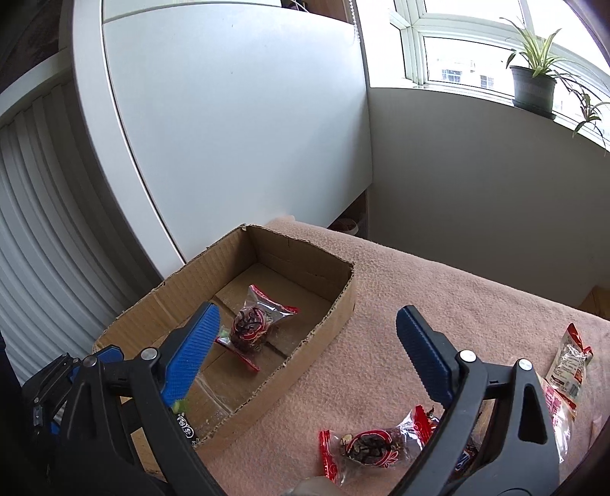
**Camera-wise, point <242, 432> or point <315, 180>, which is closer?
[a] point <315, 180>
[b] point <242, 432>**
b

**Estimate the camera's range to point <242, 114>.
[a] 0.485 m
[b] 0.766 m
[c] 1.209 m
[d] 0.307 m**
d

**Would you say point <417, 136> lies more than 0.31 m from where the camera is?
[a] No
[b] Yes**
b

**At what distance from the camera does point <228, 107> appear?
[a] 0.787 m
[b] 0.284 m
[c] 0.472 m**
b

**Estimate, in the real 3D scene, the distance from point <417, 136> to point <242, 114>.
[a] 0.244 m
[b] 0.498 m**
b

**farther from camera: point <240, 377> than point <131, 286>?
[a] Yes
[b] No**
b

